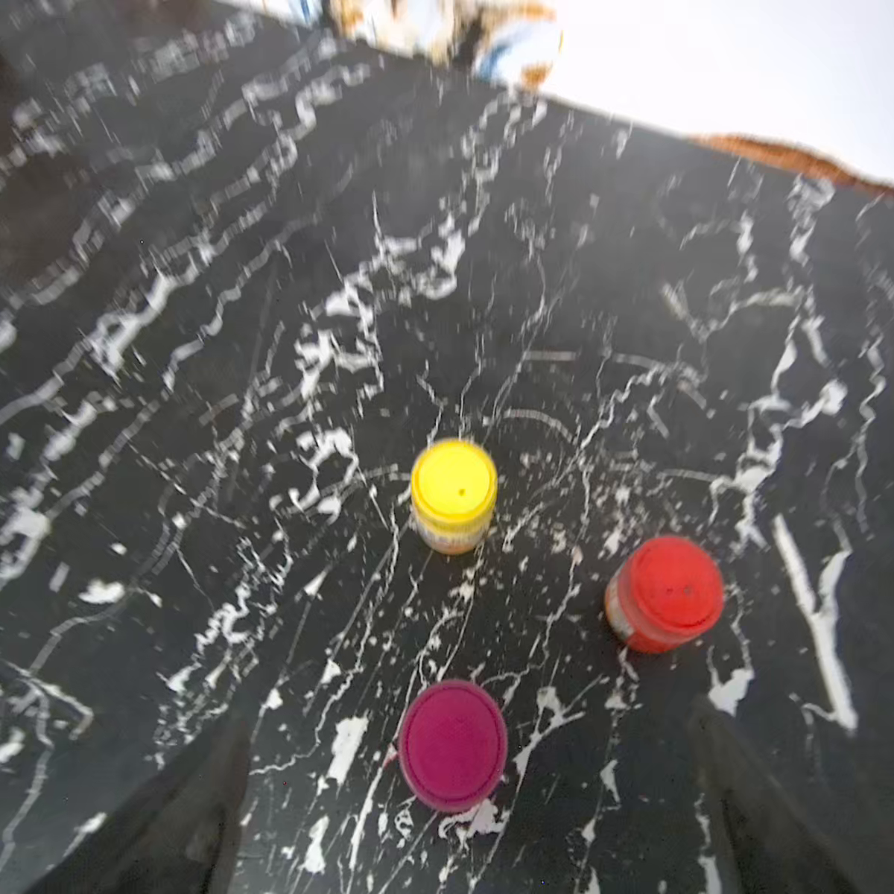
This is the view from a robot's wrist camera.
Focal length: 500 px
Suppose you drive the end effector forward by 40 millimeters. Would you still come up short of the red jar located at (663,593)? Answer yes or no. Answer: yes
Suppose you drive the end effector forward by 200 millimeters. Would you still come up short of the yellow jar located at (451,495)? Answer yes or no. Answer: no
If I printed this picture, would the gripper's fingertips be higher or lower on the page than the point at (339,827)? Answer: higher
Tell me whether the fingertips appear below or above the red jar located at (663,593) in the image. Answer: below
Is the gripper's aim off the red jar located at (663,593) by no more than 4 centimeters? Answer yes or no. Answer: no
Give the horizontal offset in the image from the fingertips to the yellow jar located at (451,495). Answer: left by 11 millimeters
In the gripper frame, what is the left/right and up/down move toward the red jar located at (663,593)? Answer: right by 64 millimeters, down by 31 millimeters
